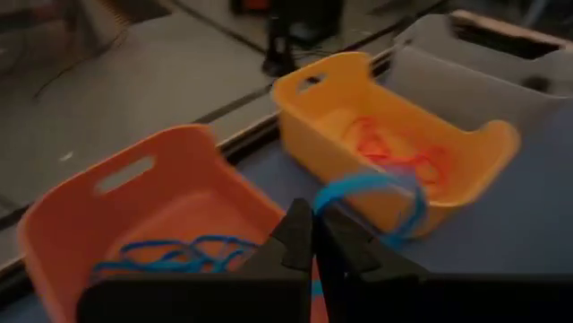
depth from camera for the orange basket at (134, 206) about 25.6 cm
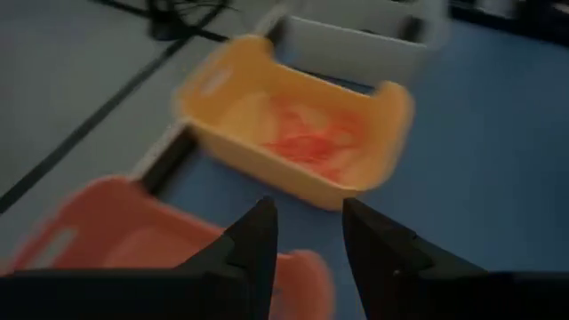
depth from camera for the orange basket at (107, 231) about 24.9 cm
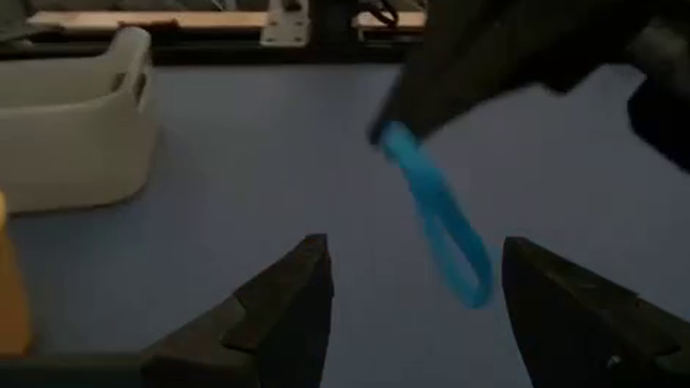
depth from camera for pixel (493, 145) about 40.9 cm
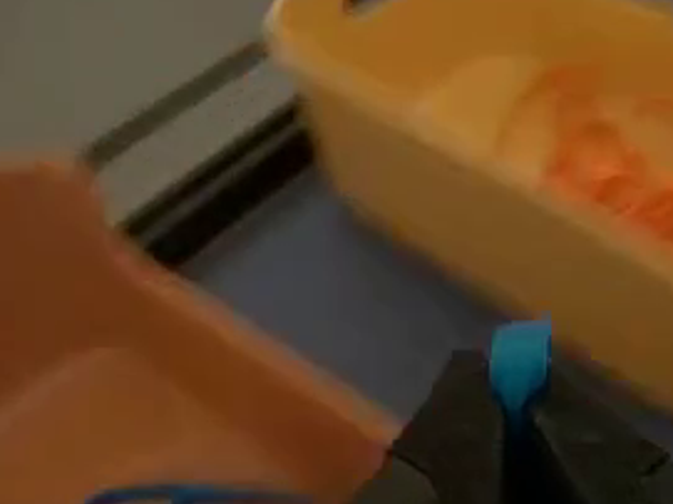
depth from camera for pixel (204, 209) about 30.8 cm
